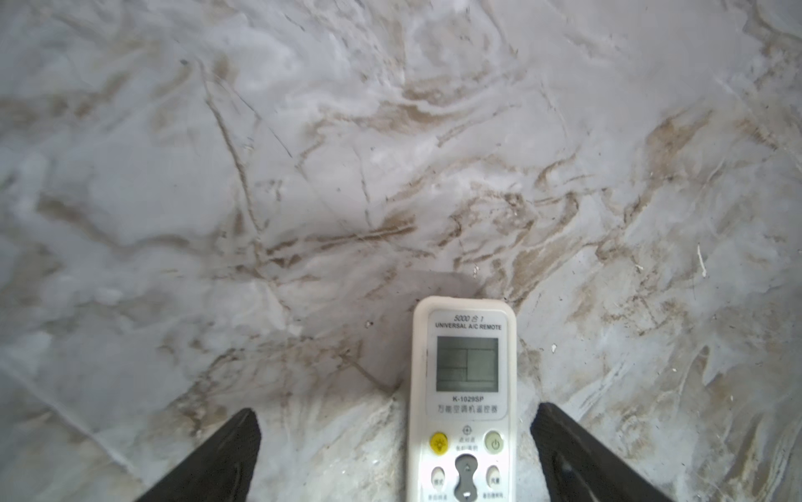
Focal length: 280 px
Relative to the TCP, is the remote control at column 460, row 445 off to the right?

Yes

How far away along the pointing direction is the remote control from the gripper fingertips?

0.7 inches

In the wrist-mounted camera's frame, is an up or a down shift needed to point at the remote control?

Down

